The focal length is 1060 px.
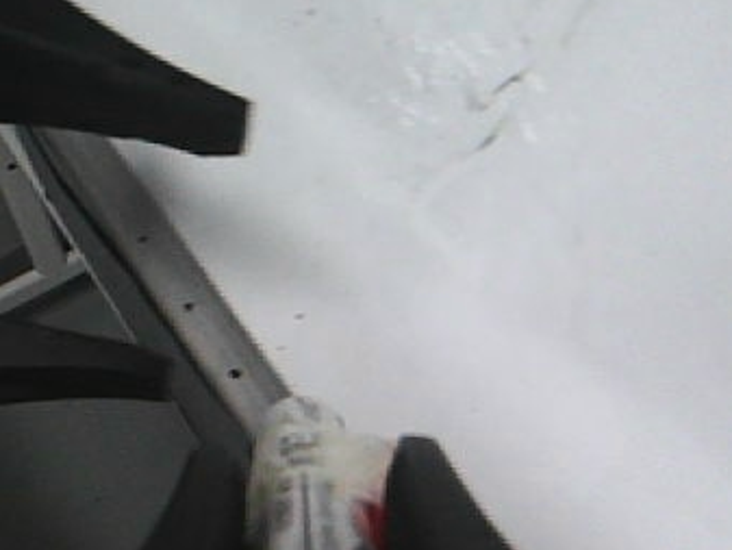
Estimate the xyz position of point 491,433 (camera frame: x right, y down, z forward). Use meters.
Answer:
(0.031, 0.039, 0.269)

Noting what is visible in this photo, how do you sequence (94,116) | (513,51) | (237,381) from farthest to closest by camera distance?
(237,381) > (513,51) > (94,116)

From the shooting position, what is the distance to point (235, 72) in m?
0.335

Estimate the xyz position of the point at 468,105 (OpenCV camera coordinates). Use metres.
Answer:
(0.027, -0.045, 0.282)

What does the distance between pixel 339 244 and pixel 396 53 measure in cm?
5.6

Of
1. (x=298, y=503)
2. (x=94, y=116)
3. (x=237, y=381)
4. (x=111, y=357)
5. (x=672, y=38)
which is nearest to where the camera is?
(x=298, y=503)

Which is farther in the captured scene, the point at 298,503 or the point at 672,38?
the point at 672,38

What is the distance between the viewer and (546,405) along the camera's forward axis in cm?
26.1

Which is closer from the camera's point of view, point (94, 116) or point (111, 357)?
point (111, 357)

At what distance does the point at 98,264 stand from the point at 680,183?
198 mm

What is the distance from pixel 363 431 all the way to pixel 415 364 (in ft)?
0.082

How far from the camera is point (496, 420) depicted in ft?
0.881

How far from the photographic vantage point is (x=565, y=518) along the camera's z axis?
256mm

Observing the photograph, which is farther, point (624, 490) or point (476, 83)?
point (476, 83)

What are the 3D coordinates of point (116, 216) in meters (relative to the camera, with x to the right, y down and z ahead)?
(-0.085, -0.020, 0.358)

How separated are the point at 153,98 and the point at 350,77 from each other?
0.320 ft

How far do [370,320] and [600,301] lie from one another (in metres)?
0.067

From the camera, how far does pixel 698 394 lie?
240 mm

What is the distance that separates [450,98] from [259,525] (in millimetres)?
197

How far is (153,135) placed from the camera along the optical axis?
0.232 m

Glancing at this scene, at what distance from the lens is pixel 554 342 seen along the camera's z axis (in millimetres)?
261

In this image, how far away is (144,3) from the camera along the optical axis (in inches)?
14.46

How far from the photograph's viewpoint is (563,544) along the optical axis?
0.839 feet
